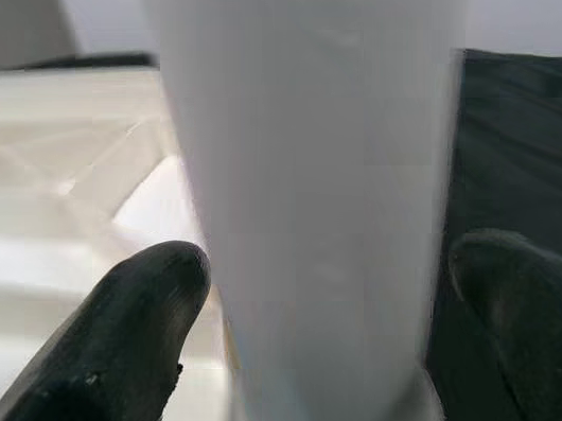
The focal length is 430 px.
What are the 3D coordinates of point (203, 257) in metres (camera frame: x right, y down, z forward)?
(-0.019, 0.011, 0.105)

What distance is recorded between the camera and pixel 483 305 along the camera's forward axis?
8.5 centimetres

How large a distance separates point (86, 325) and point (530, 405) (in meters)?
0.072

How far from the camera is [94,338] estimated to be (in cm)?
6.2

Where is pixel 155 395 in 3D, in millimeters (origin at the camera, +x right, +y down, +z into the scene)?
(-20, 29, 69)

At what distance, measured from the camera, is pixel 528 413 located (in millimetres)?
69

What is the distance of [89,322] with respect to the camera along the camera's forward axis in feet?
0.215

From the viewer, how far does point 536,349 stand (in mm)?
67

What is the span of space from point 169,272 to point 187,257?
1.1 cm

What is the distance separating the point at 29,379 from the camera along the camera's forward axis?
64 mm

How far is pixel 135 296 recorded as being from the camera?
0.236 feet

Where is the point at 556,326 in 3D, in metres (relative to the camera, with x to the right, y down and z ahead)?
(0.044, 0.018, 0.066)

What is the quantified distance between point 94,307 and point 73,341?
1.7 centimetres

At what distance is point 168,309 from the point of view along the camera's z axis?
7.7 centimetres

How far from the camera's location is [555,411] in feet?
0.207
